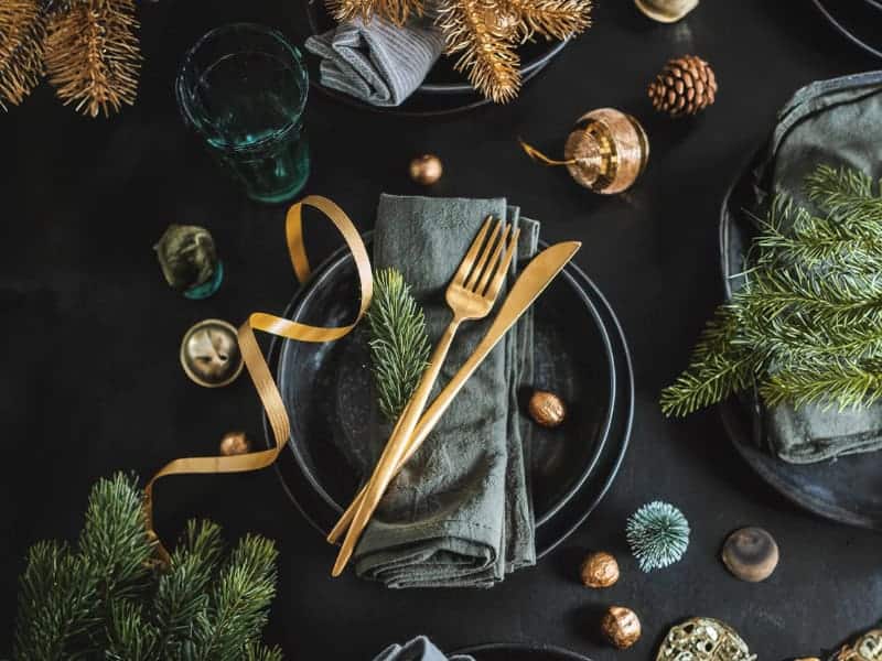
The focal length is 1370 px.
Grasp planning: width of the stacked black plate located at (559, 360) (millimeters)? Approx. 213 mm
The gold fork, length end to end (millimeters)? Approx. 228 mm
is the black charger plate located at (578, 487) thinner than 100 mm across No
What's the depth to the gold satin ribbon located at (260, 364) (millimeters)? Approx. 798 mm
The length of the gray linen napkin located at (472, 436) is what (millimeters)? Approx. 220 mm
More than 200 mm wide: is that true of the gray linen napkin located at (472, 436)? No
